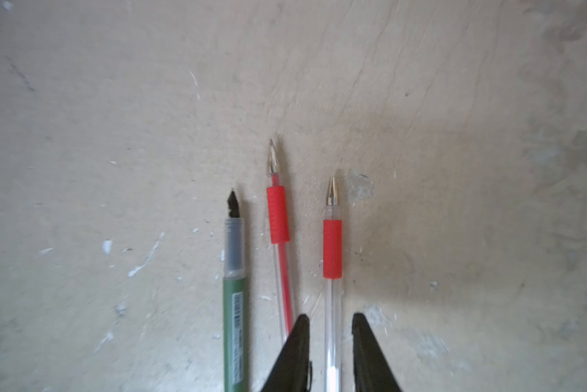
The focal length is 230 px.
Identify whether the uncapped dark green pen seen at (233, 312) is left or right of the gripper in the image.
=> Left.
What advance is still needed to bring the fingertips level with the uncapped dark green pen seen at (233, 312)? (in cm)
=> Approx. 2.0 cm.
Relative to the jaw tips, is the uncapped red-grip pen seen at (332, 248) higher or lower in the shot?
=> Higher.
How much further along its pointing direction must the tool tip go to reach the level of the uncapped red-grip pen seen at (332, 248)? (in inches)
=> Approx. 1.4 in.
